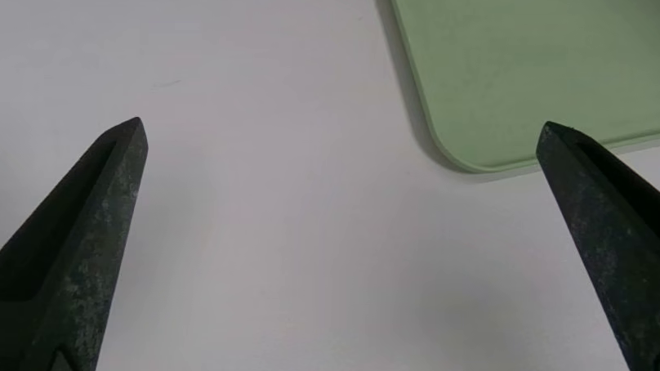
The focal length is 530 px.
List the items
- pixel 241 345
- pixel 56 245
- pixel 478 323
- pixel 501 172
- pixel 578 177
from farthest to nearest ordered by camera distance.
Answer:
pixel 501 172 → pixel 478 323 → pixel 241 345 → pixel 578 177 → pixel 56 245

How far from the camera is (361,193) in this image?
0.31 m

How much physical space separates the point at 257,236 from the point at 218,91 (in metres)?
0.09

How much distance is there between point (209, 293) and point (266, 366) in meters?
0.05

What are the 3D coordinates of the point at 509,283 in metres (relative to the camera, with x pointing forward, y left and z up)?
(0.314, -0.104, -0.057)

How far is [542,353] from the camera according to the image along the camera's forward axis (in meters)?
0.31

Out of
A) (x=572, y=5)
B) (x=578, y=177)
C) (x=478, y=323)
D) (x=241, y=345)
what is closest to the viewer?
(x=578, y=177)

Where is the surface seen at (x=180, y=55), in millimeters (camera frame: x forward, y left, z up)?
(314, 92, 79)

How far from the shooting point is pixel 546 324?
0.31 m

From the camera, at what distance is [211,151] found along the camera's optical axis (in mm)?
303

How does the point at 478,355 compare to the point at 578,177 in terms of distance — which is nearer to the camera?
the point at 578,177

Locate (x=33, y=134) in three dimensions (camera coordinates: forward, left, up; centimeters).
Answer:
(28.9, 16.9, 2.9)

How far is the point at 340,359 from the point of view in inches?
11.37

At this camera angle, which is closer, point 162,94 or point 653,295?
point 653,295

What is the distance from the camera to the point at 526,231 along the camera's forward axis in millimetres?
323

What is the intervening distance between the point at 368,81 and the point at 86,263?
0.27 meters

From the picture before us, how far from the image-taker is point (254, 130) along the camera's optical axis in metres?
0.31

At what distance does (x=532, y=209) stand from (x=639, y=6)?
17.9 cm

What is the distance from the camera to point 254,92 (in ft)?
1.04

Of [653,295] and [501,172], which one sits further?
[501,172]

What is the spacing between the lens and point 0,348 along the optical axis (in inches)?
2.48

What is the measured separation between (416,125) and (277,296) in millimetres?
133

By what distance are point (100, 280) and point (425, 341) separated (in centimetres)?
23.8
